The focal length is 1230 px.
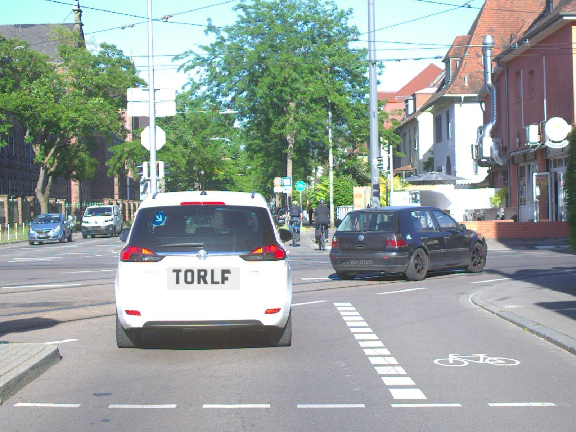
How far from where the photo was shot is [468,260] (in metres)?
23.7

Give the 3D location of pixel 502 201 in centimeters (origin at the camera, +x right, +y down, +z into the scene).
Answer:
(933, -64, 5362)

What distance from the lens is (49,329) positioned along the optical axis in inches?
583

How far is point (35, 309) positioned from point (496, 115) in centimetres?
4292

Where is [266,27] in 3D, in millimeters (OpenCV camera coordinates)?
(-1367, -11947, 78676)

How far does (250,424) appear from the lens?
27.9 ft

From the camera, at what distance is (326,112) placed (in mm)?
76732

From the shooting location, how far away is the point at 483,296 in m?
19.0

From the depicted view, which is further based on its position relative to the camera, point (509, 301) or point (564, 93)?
point (564, 93)

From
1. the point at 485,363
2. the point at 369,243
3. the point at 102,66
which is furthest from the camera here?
the point at 102,66

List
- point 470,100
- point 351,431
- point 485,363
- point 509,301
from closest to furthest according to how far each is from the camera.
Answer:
point 351,431 → point 485,363 → point 509,301 → point 470,100

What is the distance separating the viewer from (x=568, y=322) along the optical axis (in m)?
14.5

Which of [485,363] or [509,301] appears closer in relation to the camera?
[485,363]

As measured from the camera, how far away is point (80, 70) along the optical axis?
78722 millimetres

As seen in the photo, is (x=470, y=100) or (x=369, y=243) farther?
(x=470, y=100)

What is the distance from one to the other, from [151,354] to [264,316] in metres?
1.38

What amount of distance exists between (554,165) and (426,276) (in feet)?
84.2

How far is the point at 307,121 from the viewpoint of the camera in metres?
77.4

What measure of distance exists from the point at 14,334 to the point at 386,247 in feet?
30.1

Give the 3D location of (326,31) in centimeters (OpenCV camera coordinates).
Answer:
(245, -1166, 7857)

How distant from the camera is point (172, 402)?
945 cm

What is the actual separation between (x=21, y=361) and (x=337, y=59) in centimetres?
6689

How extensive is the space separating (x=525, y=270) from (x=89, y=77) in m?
58.2
